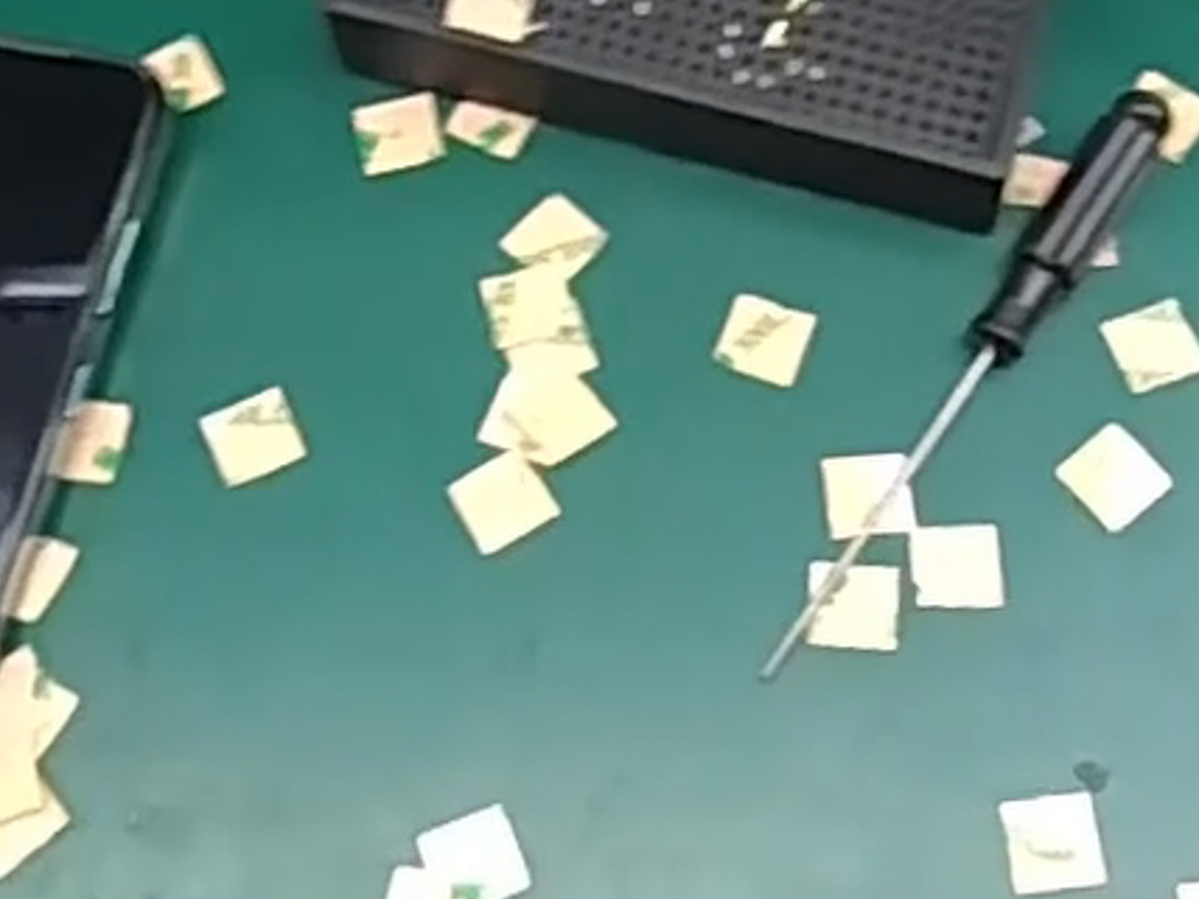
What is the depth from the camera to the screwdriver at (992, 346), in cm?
32.9
